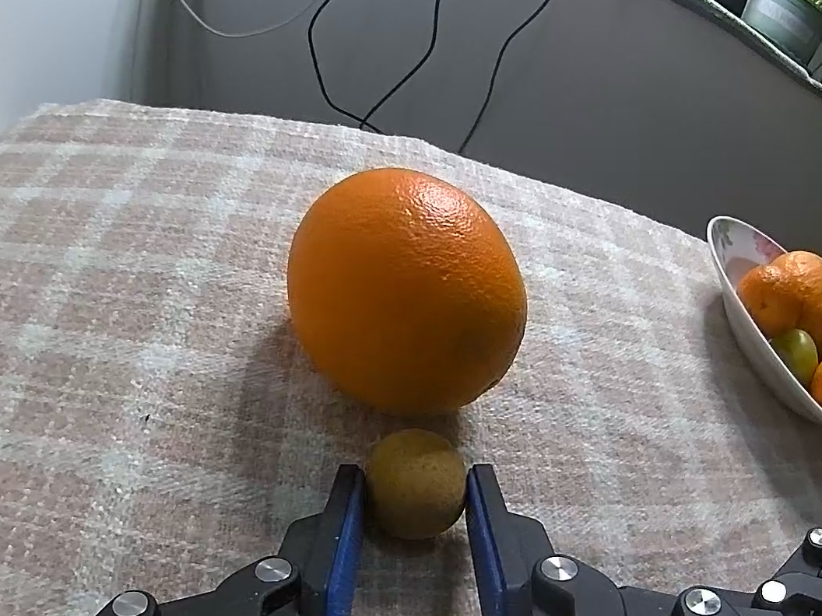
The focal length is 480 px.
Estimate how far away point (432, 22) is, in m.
0.403
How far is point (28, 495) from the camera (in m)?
0.092
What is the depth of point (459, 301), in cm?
11.0
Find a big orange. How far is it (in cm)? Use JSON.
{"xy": [405, 290], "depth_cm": 10.8}
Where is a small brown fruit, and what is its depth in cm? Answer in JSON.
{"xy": [414, 495], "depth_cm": 10.9}
